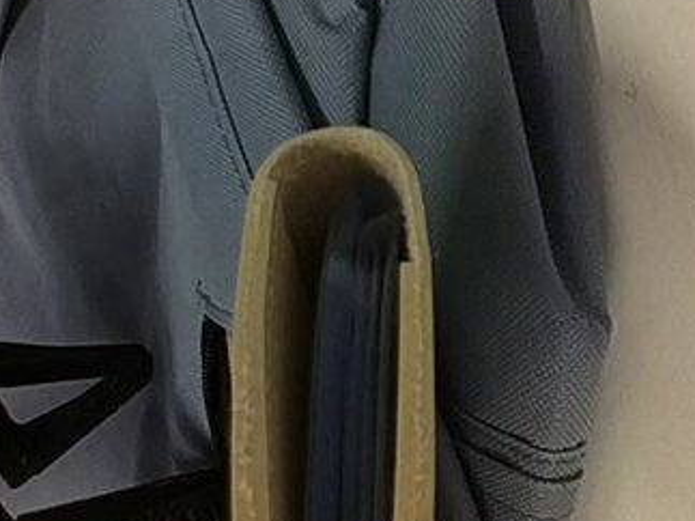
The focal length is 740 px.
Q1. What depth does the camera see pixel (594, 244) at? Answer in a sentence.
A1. I'd say 0.138 metres.

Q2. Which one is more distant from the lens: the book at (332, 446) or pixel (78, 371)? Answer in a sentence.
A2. That would be pixel (78, 371).

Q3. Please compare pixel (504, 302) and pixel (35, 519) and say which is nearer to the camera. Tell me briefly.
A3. Pixel (504, 302), I think.

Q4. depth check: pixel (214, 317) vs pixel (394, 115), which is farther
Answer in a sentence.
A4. Pixel (214, 317) is more distant.

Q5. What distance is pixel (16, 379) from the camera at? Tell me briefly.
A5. Maybe 0.233 metres.

